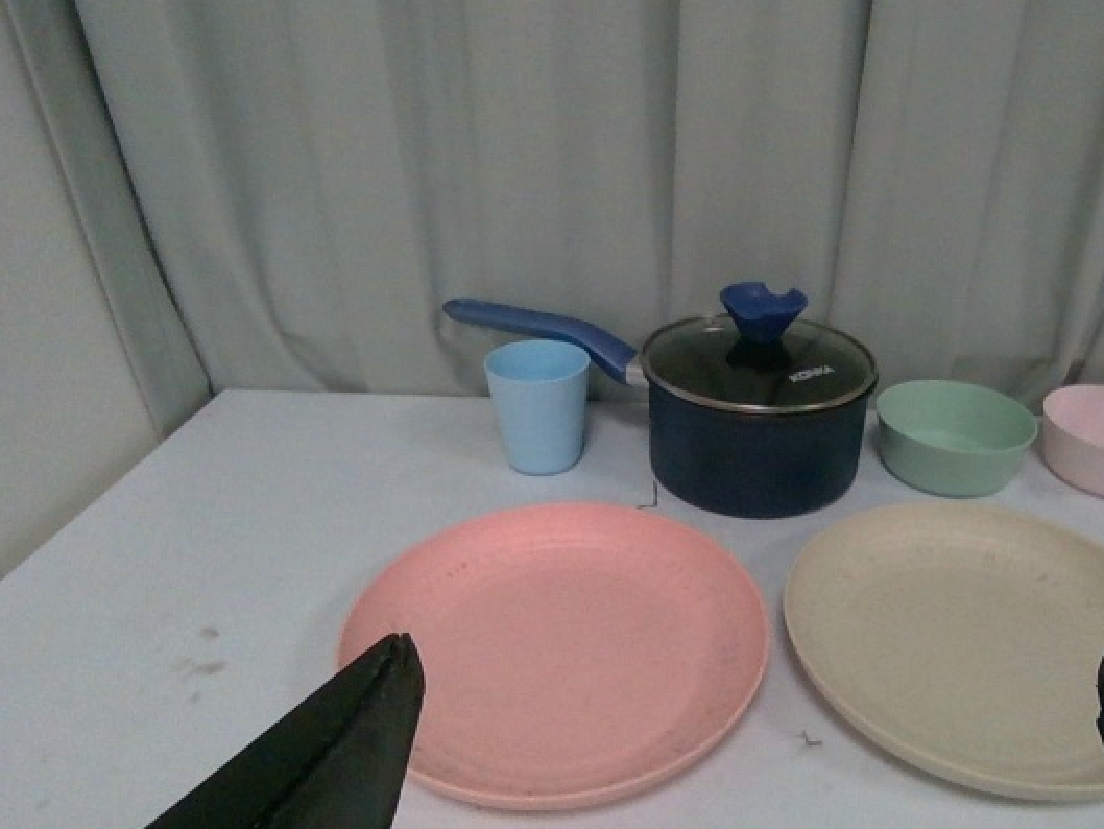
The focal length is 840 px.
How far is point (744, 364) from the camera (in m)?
0.579
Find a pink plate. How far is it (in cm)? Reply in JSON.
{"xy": [591, 637], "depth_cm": 46.9}
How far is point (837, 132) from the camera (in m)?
0.580
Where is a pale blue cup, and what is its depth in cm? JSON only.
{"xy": [535, 376], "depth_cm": 63.5}
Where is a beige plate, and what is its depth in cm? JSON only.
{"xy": [952, 627], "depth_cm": 48.0}
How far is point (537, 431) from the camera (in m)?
0.601
